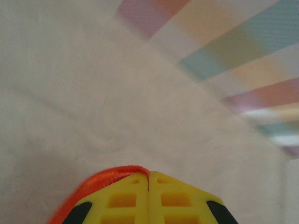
How far does the spot at pixel (97, 36) lie from the point of view of this shot? Roughly is fine. About 0.34m.
How far does the spot at pixel (128, 26) lie from the point of view of this shot? Roughly is fine. About 0.38m.
How far does the spot at pixel (28, 48) lie from the point of view of this shot? Roughly is fine. About 0.28m.
How far does the spot at pixel (152, 159) lie from the point of view of this shot? Roughly is fine. About 0.36m.
How far does the spot at pixel (131, 125) lie from the point of view of this shot? Roughly is fine. About 0.35m.
